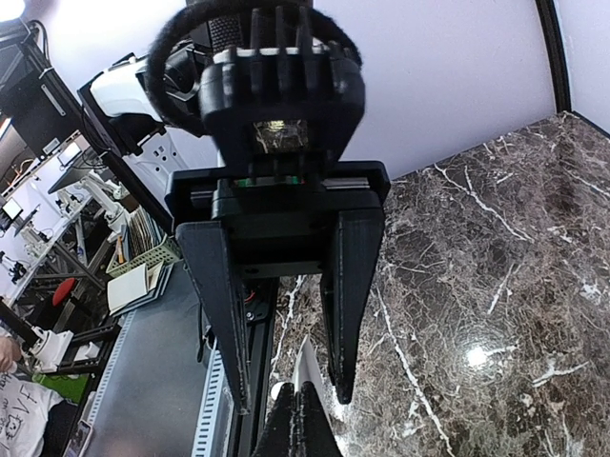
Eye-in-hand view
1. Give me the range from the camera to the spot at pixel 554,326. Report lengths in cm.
28.7 centimetres
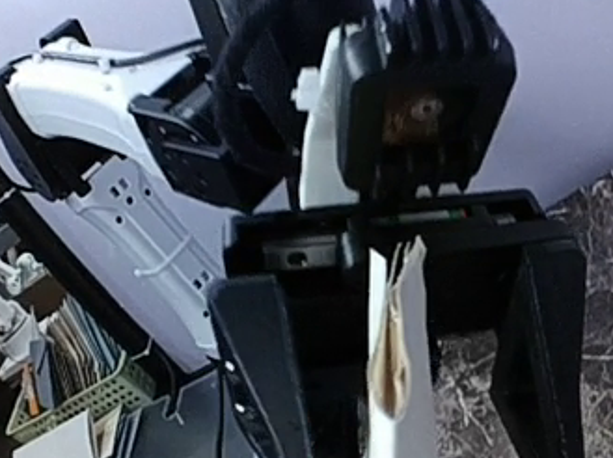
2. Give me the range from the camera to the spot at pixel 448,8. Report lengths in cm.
12.3 centimetres
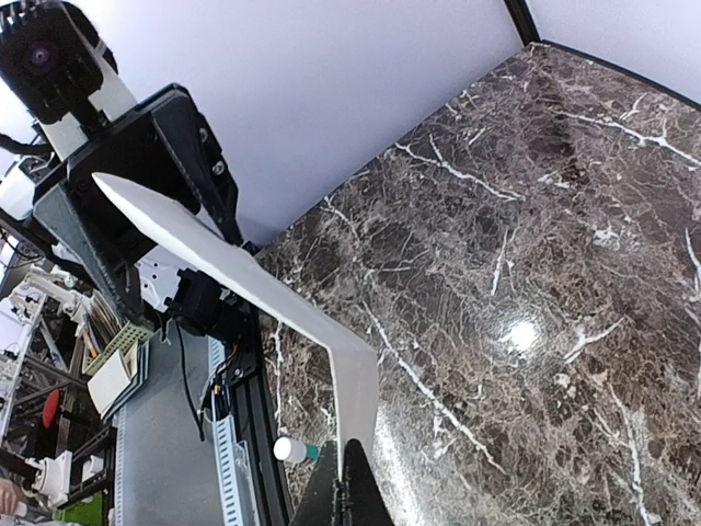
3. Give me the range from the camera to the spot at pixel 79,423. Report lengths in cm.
240.3 centimetres
